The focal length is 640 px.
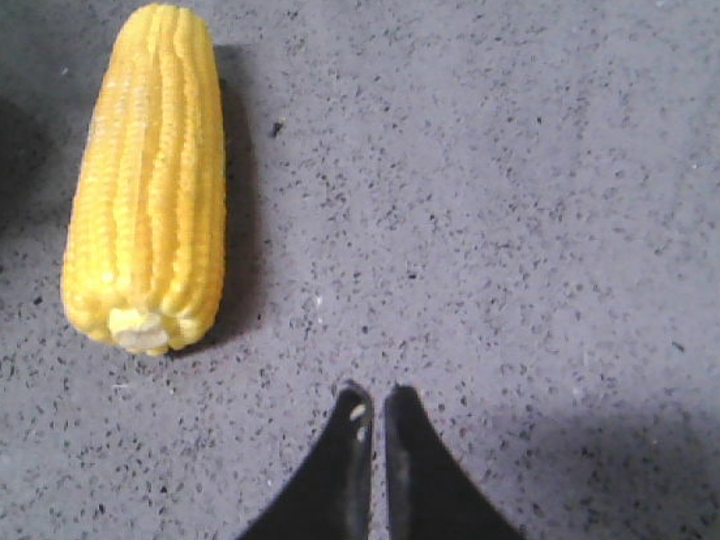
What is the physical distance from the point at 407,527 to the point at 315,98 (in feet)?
0.79

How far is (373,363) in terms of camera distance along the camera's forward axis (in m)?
0.22

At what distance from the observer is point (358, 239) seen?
246 millimetres

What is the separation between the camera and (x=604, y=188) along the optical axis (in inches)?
9.39

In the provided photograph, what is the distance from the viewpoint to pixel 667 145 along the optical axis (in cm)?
24.3

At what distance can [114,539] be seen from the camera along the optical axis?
207 mm

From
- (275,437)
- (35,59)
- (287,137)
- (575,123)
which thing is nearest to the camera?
(275,437)

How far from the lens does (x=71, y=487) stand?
0.717ft

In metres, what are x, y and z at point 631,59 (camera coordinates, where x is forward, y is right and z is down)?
(0.267, 0.115, -0.089)

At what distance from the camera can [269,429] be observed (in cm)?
21.5

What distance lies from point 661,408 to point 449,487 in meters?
0.14

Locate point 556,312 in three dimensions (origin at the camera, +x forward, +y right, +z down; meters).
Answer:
(0.218, 0.067, 0.015)

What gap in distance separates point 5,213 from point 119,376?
105 millimetres

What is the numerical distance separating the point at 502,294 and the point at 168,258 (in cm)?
11.4

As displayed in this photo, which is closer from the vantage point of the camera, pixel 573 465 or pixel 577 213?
pixel 573 465

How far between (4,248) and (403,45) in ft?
0.64

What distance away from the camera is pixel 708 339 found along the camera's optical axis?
0.671ft

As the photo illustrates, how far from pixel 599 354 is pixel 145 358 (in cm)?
15.9

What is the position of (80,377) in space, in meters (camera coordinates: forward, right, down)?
(0.238, -0.102, 0.039)

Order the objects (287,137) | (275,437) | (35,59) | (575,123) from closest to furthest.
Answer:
1. (275,437)
2. (575,123)
3. (287,137)
4. (35,59)

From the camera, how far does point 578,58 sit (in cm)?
27.2

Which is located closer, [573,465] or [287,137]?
[573,465]

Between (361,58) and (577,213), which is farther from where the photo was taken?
(361,58)
